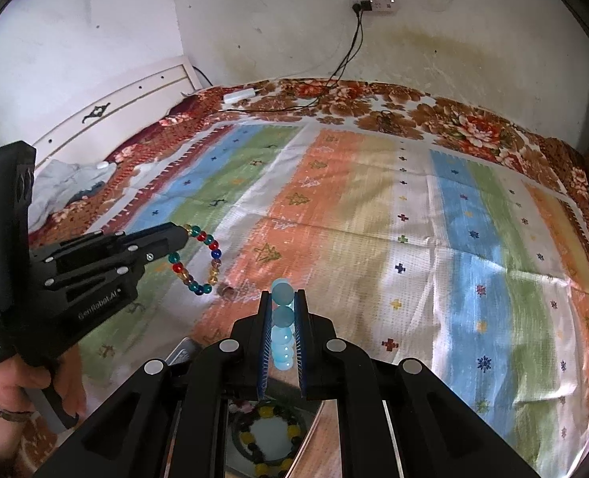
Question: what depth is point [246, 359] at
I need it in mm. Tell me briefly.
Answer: Maybe 73mm.

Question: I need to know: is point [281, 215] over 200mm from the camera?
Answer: Yes

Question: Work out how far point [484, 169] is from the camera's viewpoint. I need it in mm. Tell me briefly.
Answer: The camera is 518mm from point [484, 169].

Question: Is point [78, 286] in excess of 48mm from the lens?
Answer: Yes

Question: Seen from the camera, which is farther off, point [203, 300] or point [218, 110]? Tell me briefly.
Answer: That's point [218, 110].

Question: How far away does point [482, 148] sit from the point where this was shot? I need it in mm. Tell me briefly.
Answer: Approximately 599mm.

